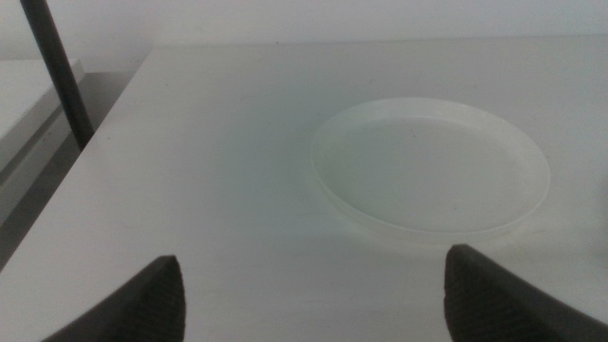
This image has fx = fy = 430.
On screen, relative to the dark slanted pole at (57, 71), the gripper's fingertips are lower.
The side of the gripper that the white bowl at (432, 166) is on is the right.
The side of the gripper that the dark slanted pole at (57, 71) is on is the left.
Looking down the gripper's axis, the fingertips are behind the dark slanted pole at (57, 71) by 290mm.
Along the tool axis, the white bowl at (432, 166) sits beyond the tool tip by 248mm.
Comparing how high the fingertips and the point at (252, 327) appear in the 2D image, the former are higher.
